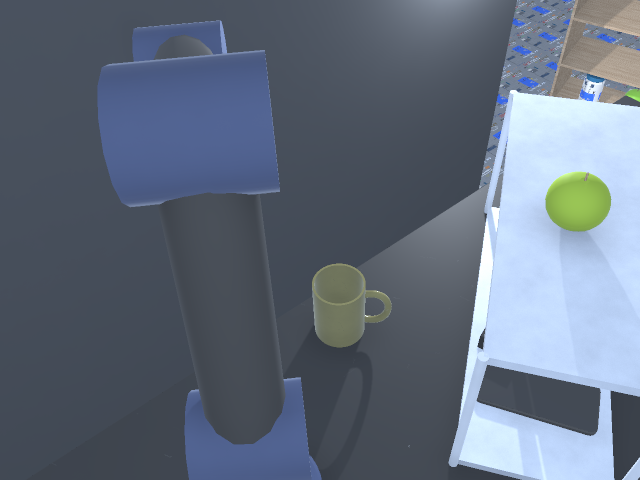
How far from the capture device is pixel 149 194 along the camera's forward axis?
0.426 meters

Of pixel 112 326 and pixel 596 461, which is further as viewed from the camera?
pixel 112 326

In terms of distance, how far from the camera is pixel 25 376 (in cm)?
109.5

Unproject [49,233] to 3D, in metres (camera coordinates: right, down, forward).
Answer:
(-0.418, -0.010, 0.958)

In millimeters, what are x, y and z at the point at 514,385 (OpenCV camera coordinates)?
(253, 189, 805)

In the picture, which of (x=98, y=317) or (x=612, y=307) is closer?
(x=612, y=307)

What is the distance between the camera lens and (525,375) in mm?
814

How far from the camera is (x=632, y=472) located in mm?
656

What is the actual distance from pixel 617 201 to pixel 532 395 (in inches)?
10.44

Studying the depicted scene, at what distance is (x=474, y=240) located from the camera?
101.1cm

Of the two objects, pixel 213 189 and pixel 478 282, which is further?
pixel 478 282

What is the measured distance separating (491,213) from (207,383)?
0.655 metres

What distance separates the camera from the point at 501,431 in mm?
771

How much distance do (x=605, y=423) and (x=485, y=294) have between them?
235 mm

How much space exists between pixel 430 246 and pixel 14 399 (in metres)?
0.784

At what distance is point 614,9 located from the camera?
2.006 m

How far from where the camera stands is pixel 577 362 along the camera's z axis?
22.77 inches
